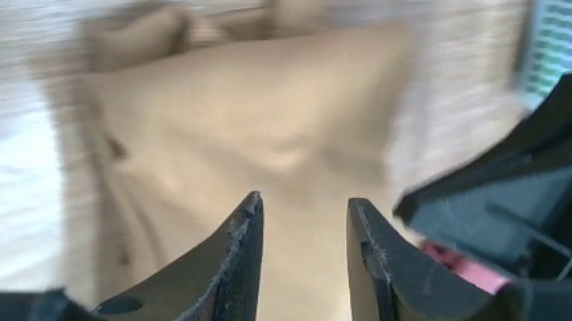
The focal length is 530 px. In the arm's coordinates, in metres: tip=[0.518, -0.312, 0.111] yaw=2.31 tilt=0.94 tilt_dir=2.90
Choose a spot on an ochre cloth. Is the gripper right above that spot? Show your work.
Ochre cloth: at (215, 107)
Going straight down, the gripper lands at: (172, 140)
Gap right in the image: about 0.019 m
Gap up in the image: about 0.008 m
Image right, in the arm's axes = (cos(yaw), sin(yaw)) = (cos(2.31), sin(2.31)) = (-0.674, 0.739)
Image up, in the arm's axes = (-sin(yaw), cos(yaw)) = (-0.739, -0.674)
Move = gap right * image right + gap up * image up = 0.019 * (-0.674, 0.739) + 0.008 * (-0.739, -0.674) = (-0.019, 0.009) m
New position = tip + move = (0.518, -0.312) + (-0.019, 0.009) = (0.499, -0.303) m
Length of the move = sqrt((-0.019)^2 + 0.009^2) = 0.021 m
Lined up (within 0.02 m)? 0.021 >= 0.02, so no
